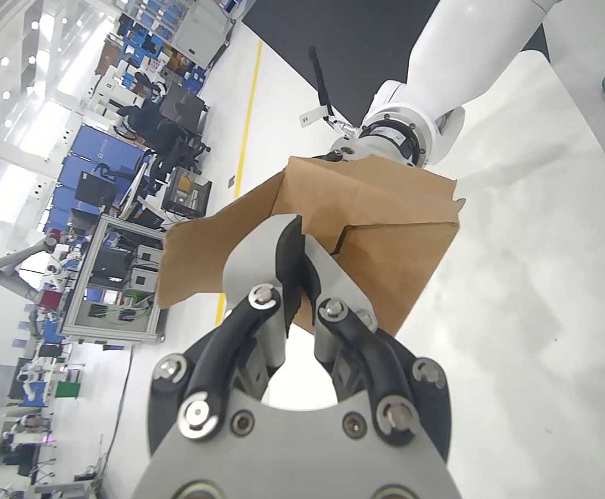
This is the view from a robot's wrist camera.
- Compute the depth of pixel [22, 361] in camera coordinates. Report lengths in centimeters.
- approx. 526.4 centimeters
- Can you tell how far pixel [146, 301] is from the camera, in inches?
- approx. 110.1 inches
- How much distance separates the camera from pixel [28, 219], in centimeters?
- approx. 523.9 centimeters
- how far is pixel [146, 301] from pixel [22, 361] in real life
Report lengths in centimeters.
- approx. 541.4 centimeters
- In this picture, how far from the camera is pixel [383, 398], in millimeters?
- approx. 64 millimeters
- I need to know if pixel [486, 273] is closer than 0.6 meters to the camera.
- yes
